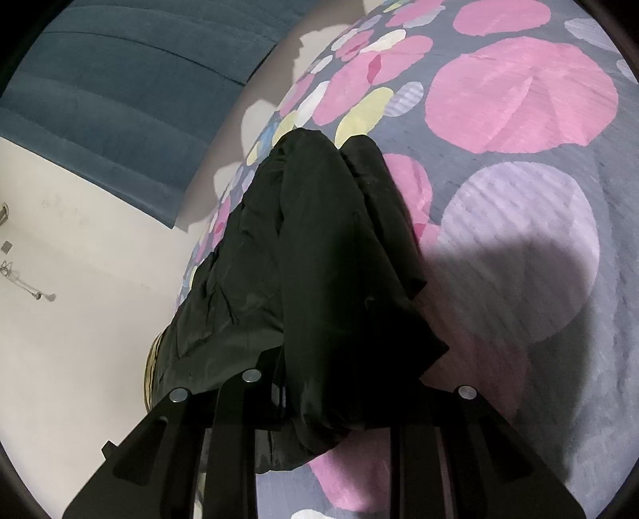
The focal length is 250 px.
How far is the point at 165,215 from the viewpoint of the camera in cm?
72.8

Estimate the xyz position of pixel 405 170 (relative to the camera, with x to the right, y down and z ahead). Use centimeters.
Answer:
(4.8, -5.9, 13.1)

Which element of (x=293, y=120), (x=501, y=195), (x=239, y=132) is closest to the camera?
(x=501, y=195)

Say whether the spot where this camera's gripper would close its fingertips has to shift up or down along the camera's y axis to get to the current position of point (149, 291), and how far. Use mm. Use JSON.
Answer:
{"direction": "down", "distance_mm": 82}

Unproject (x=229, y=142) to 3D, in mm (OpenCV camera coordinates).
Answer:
(-322, -437, 712)

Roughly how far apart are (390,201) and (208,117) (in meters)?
0.723

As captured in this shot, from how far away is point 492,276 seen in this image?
7.6 cm

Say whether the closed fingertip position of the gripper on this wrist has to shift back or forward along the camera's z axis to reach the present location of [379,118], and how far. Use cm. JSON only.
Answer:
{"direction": "forward", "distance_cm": 4.6}

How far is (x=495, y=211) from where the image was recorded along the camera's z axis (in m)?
0.079

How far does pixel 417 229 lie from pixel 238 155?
82.3 centimetres

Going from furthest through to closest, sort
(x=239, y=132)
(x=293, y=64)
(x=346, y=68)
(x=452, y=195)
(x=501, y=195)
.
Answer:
(x=239, y=132)
(x=293, y=64)
(x=346, y=68)
(x=452, y=195)
(x=501, y=195)

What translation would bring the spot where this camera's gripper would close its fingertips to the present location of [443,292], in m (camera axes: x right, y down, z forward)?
(0.049, -0.027, -0.036)

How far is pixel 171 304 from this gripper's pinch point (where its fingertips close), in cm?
139.3

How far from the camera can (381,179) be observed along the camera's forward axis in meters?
0.138

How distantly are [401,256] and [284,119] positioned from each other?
497mm

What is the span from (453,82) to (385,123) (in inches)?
2.62

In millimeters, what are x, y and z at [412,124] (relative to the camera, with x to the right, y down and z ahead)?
(61, -99, 138)

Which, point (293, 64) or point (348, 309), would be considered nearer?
point (348, 309)

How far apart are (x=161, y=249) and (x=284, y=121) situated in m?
0.861

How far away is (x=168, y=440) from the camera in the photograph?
0.044 m

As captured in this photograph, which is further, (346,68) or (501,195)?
(346,68)

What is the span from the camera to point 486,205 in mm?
83

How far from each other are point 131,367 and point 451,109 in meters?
1.376

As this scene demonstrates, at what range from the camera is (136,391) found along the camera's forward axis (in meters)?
0.807

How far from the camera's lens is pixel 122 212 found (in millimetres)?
768

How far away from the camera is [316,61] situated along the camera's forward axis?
0.468 metres

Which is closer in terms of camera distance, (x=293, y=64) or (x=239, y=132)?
(x=293, y=64)
